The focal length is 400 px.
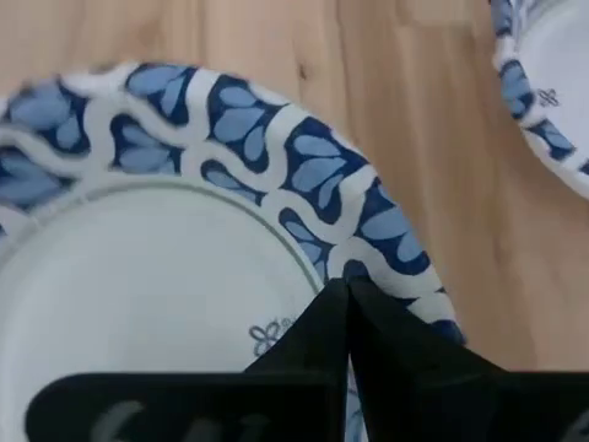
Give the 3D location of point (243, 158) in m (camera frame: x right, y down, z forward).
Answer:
(-0.017, -0.021, 0.136)

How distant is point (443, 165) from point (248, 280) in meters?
0.122

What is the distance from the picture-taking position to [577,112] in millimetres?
213

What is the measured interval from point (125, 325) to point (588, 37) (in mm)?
287

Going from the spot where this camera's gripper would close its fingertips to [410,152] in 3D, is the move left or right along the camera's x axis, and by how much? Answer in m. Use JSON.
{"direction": "right", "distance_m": 0.047}

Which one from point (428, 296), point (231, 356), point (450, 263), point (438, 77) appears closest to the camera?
point (428, 296)

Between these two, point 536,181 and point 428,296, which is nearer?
point 428,296

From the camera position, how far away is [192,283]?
152mm

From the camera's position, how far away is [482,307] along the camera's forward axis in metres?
0.188

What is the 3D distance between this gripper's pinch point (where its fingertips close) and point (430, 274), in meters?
0.024

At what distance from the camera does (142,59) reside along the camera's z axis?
222 millimetres

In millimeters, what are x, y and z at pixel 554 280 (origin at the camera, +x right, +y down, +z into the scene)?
(129, 30, 191)

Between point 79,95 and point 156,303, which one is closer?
point 79,95

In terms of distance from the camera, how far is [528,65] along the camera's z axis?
0.720 ft

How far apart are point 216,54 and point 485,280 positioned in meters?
0.186

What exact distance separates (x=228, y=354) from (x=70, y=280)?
66 millimetres

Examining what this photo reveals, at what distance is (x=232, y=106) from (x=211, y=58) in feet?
0.375

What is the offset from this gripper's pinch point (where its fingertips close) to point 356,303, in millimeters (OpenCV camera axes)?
(0, -2, -21)

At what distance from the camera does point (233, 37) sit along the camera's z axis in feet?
0.740

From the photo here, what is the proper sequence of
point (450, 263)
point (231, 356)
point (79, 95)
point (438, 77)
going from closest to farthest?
1. point (79, 95)
2. point (231, 356)
3. point (450, 263)
4. point (438, 77)

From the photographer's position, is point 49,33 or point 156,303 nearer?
point 156,303

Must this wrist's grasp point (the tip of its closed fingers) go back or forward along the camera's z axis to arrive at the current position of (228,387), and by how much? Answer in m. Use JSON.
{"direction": "back", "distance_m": 0.074}

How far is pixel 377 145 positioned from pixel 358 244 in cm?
10.4

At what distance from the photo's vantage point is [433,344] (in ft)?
0.215

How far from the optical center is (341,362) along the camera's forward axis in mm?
63

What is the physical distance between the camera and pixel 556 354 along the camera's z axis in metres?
0.183

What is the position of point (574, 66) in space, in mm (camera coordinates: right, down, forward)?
(160, -88, 220)
